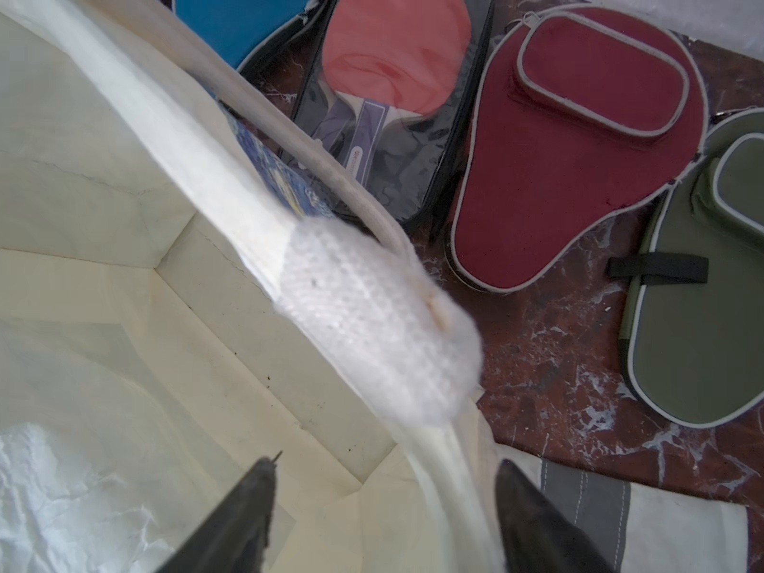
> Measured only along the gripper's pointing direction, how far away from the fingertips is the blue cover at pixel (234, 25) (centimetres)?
36.6
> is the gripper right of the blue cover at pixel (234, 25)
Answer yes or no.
yes
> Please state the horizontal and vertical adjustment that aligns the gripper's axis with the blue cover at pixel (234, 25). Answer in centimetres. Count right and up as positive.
-16.2, 17.1
